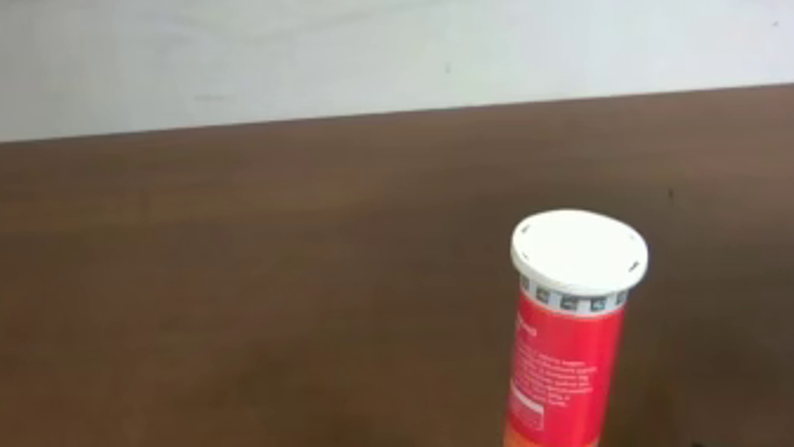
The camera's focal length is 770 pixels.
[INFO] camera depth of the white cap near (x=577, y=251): 0.200 metres
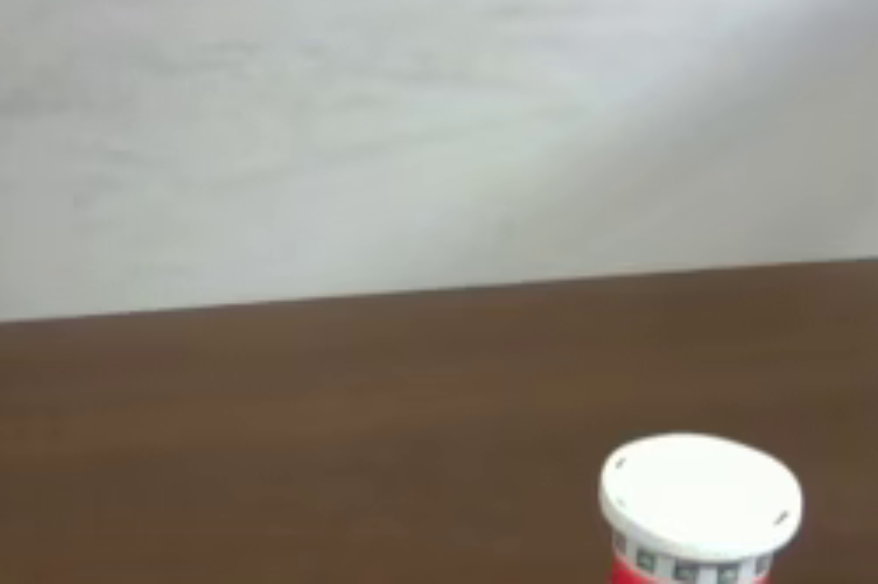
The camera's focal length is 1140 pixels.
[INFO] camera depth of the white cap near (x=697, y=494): 0.200 metres
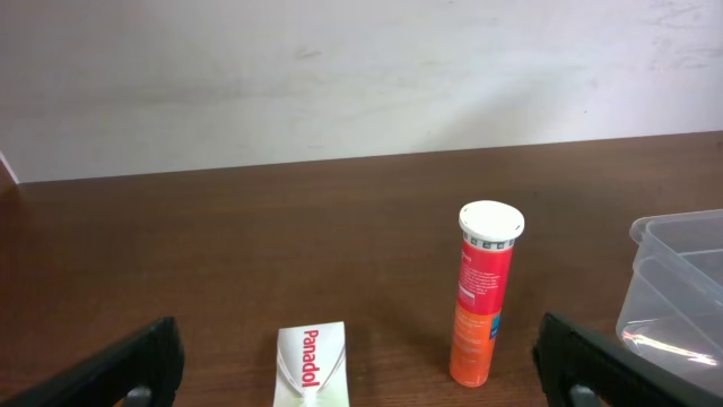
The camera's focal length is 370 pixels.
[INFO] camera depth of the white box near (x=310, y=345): 0.262 metres
